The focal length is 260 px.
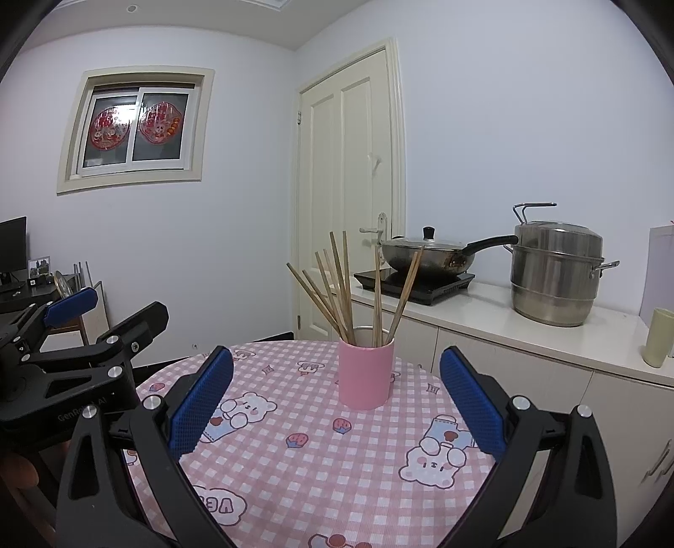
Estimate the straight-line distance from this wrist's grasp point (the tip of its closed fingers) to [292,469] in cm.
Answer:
21.9

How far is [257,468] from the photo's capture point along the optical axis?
0.23 m

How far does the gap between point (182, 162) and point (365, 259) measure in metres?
1.33

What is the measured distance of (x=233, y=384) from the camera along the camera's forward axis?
39.9cm

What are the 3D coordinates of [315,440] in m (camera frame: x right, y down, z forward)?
(-0.026, 0.212, 0.286)

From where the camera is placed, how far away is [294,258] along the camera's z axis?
1893 millimetres

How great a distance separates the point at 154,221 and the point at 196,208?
0.943 feet

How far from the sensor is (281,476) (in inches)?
8.78

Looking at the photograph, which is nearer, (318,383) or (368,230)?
(318,383)

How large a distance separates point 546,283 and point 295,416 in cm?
58.3

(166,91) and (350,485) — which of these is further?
(166,91)

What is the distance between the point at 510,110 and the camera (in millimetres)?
673

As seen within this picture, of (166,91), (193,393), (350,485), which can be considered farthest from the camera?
(166,91)

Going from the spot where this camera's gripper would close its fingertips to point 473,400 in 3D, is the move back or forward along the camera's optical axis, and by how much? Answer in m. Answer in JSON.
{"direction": "back", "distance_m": 0.053}

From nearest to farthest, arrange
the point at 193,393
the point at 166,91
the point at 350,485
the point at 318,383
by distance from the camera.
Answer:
the point at 193,393 < the point at 350,485 < the point at 318,383 < the point at 166,91

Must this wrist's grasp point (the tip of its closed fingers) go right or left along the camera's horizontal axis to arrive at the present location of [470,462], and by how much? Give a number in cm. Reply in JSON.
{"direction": "right", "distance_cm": 16.1}

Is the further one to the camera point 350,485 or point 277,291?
point 277,291

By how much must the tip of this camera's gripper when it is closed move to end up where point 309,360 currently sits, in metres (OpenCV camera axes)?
(-0.053, 0.133, 0.368)

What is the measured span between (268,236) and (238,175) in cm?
48.5

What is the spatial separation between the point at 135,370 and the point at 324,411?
1659 millimetres

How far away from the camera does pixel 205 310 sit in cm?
157.0

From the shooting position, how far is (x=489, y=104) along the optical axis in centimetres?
73.2

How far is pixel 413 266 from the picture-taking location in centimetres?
36.2

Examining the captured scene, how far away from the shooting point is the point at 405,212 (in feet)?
3.74

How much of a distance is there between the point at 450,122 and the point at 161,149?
5.472 ft

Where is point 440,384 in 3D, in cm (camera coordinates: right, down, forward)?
(18.2, 19.0, 40.0)

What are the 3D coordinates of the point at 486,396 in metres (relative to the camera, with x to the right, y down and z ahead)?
(0.051, 0.041, 0.070)
